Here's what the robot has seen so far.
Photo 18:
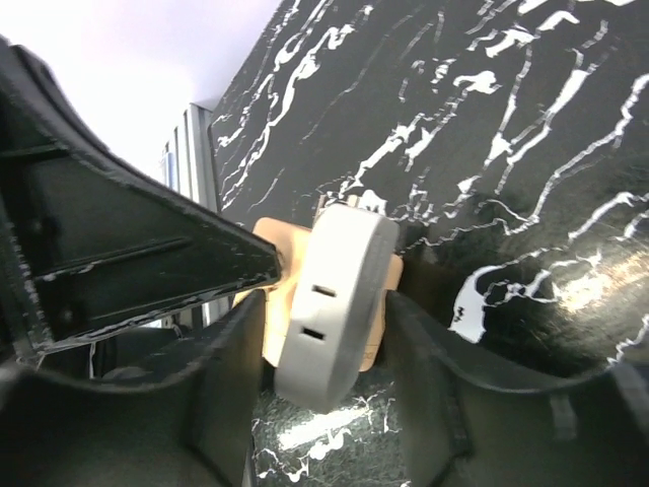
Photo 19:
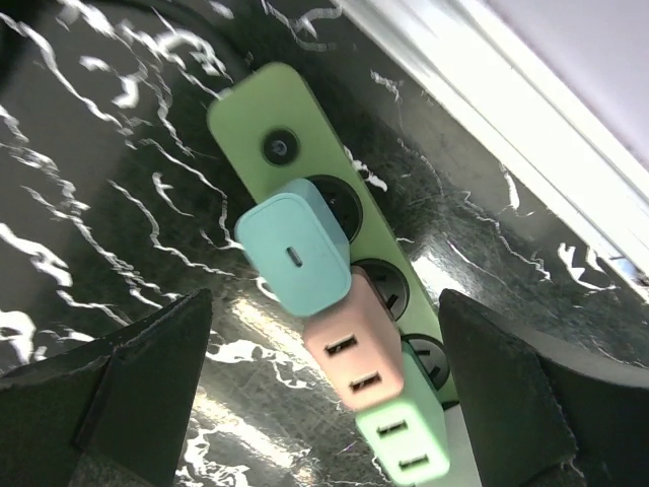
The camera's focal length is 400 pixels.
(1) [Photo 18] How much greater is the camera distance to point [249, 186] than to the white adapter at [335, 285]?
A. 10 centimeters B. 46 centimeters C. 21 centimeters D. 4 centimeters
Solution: C. 21 centimeters
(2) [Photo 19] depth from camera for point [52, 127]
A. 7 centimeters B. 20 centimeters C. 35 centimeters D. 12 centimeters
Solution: B. 20 centimeters
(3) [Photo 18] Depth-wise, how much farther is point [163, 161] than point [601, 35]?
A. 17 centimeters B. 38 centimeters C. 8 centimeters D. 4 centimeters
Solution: B. 38 centimeters
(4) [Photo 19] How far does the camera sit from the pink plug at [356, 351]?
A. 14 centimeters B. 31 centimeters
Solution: A. 14 centimeters
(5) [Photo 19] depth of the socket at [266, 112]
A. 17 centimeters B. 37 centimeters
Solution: A. 17 centimeters
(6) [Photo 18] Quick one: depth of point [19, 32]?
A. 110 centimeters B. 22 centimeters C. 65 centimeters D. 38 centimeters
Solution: D. 38 centimeters
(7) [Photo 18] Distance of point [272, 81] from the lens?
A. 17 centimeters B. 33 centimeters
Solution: B. 33 centimeters
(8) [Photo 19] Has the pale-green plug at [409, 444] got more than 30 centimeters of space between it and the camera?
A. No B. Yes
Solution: A. No
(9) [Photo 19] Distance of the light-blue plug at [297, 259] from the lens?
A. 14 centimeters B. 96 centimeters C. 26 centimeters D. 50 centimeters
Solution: A. 14 centimeters
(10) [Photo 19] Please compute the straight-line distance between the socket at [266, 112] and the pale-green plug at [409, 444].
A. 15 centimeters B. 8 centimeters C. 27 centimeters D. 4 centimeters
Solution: A. 15 centimeters
